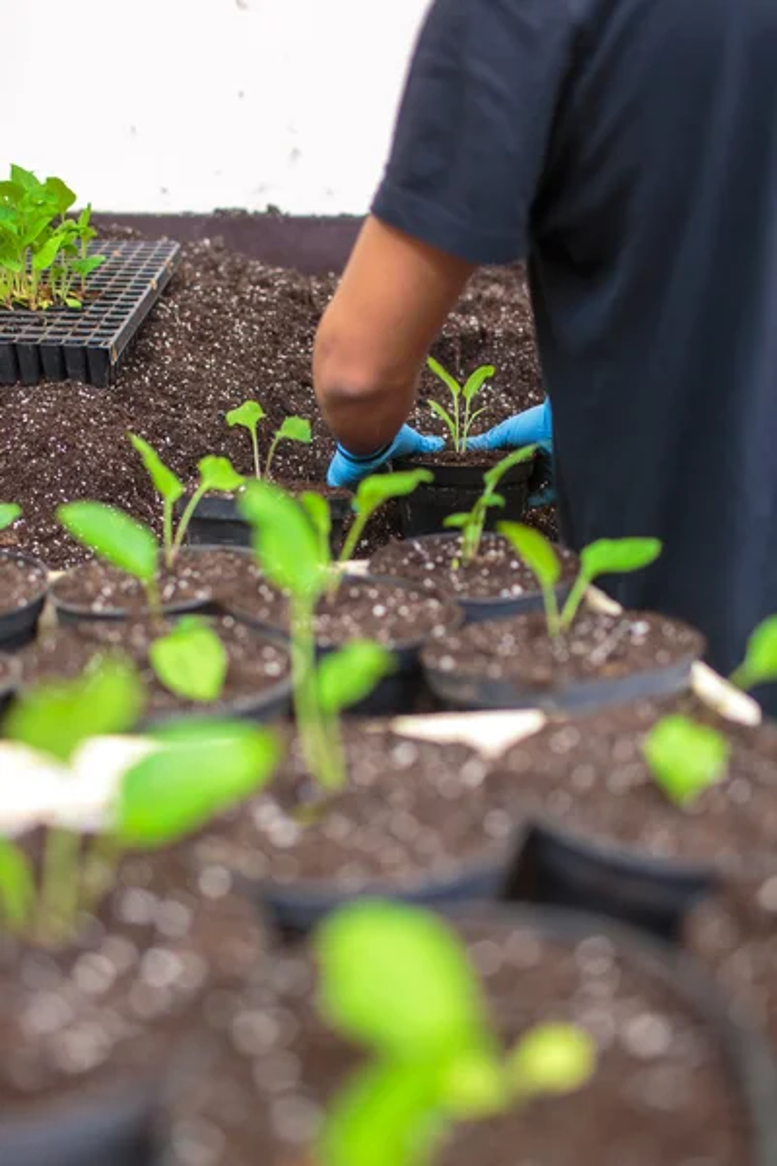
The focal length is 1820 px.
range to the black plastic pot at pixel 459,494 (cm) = 150.6
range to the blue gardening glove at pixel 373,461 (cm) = 147.3
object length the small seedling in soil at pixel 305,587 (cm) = 13.2
